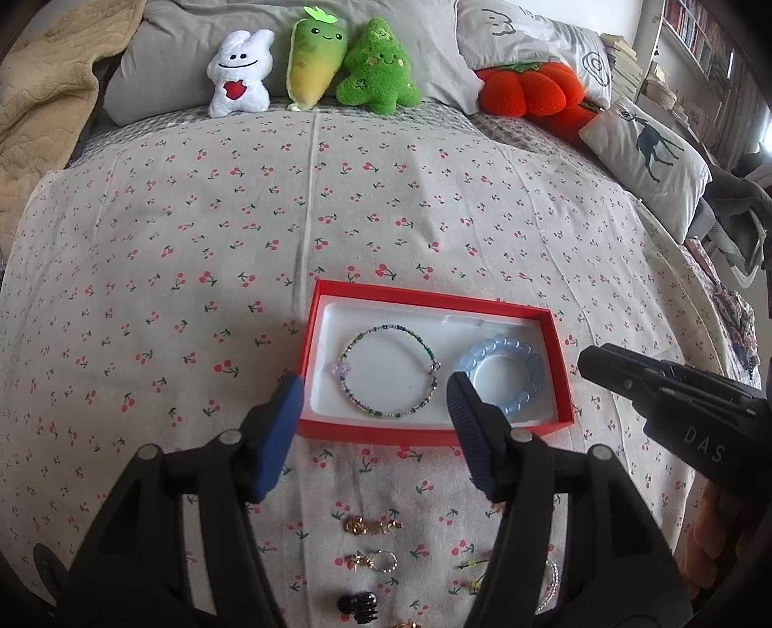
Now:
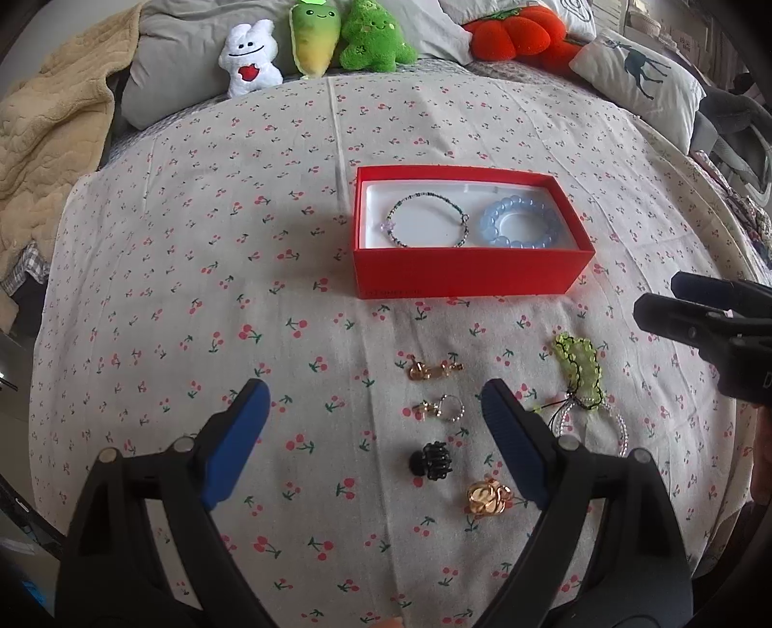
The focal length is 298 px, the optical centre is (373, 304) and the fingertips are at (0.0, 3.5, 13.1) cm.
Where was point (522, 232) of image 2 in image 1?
[499, 379]
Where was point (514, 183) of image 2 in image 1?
[503, 315]
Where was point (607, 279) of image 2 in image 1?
[578, 423]
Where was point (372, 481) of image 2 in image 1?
[302, 614]
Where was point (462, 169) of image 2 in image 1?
[445, 296]
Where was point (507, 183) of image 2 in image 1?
[495, 315]
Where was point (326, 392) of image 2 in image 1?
[259, 535]
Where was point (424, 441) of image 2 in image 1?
[353, 588]
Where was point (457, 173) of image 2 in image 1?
[438, 299]
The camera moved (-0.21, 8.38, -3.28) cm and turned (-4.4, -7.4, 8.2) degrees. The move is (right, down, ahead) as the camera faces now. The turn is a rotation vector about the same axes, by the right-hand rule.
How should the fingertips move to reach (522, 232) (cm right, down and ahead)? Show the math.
In image 1: (499, 379)
Lens distortion: too large to triangulate
Depth by eye ≈ 20.9 cm
Right of the camera ≈ 11.8 cm
Down from the camera ≈ -5.7 cm
Offset = (right, down, depth) - fingertips = (11.8, -5.7, 20.9) - (0.0, 3.5, 13.1) = (11.8, -9.2, 7.8) cm
Between the fingers? no
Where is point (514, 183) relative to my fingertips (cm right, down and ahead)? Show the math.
In image 1: (503, 315)
Lens distortion: too large to triangulate
Depth by eye ≈ 22.7 cm
Right of the camera ≈ 12.5 cm
Down from the camera ≈ -10.7 cm
Offset = (right, down, depth) - fingertips = (12.5, -10.7, 22.7) - (0.0, 3.5, 13.1) = (12.5, -14.2, 9.6) cm
Between the fingers? no
